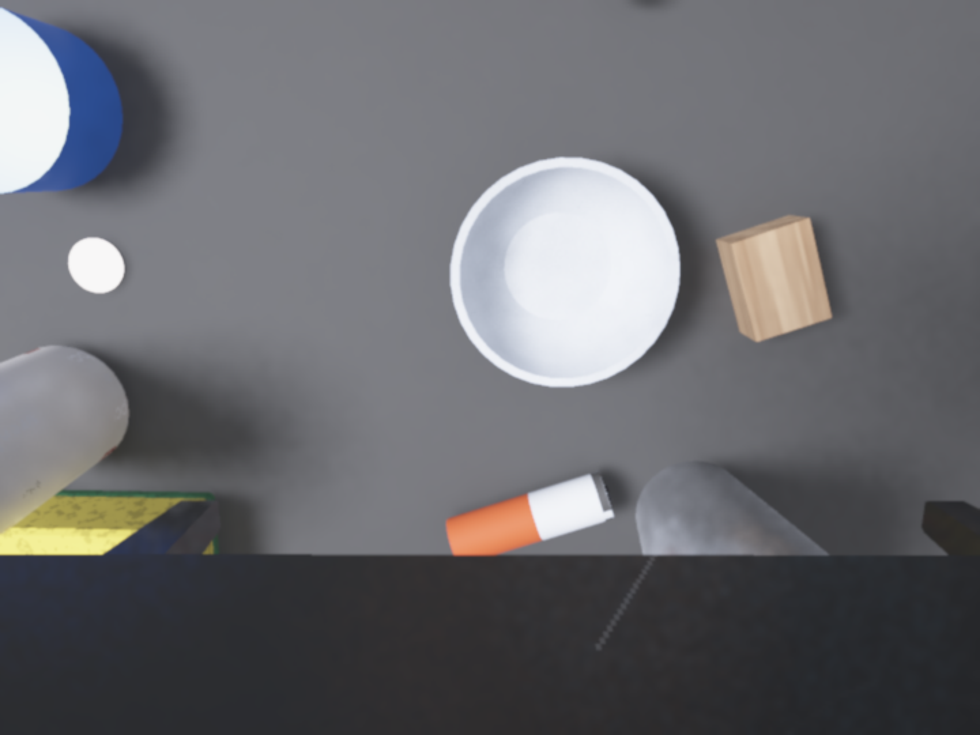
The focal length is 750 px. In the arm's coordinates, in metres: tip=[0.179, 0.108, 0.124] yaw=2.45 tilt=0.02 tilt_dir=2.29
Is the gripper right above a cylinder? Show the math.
Cylinder: pixel (52, 108)
Where the gripper would land: (513, 290)
Offset right in the image ≈ -0.160 m
Offset up in the image ≈ 0.069 m
Image right, in the arm's axes = (cos(yaw), sin(yaw)) = (cos(2.45), sin(2.45)) = (-0.770, 0.638)
Image up, in the arm's axes = (-sin(yaw), cos(yaw)) = (-0.638, -0.770)
Move = offset right * image right + offset up * image up = -0.160 * (-0.770, 0.638) + 0.069 * (-0.638, -0.770) = (0.079, -0.155) m
Target = tip + move = (0.179, 0.108) + (0.079, -0.155) = (0.258, -0.047) m
Distance to move = sqrt(0.079^2 + (-0.155)^2) = 0.174 m
Lined up (within 0.02 m)? 0.174 >= 0.02, so no
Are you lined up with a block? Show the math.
Block: pixel (775, 278)
Where the gripper would land: (513, 290)
Offset right in the image ≈ 0.102 m
Offset up in the image ≈ 0.007 m
Image right, in the arm's axes = (cos(yaw), sin(yaw)) = (cos(2.45), sin(2.45)) = (-0.770, 0.638)
Image up, in the arm's axes = (-sin(yaw), cos(yaw)) = (-0.638, -0.770)
Move = offset right * image right + offset up * image up = 0.102 * (-0.770, 0.638) + 0.007 * (-0.638, -0.770) = (-0.083, 0.060) m
Target = tip + move = (0.179, 0.108) + (-0.083, 0.060) = (0.096, 0.168) m
Distance to move = sqrt((-0.083)^2 + 0.060^2) = 0.102 m
Lined up (within 0.02 m)? 0.102 >= 0.02, so no
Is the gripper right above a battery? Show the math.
Battery: pixel (531, 517)
Where the gripper would land: (513, 290)
Offset right in the image ≈ 0.008 m
Offset up in the image ≈ -0.094 m
Image right, in the arm's axes = (cos(yaw), sin(yaw)) = (cos(2.45), sin(2.45)) = (-0.770, 0.638)
Image up, in the arm's axes = (-sin(yaw), cos(yaw)) = (-0.638, -0.770)
Move = offset right * image right + offset up * image up = 0.008 * (-0.770, 0.638) + (-0.094) * (-0.638, -0.770) = (0.054, 0.077) m
Target = tip + move = (0.179, 0.108) + (0.054, 0.077) = (0.233, 0.185) m
Distance to move = sqrt(0.054^2 + 0.077^2) = 0.094 m
Lined up (within 0.02 m)? 0.094 >= 0.02, so no
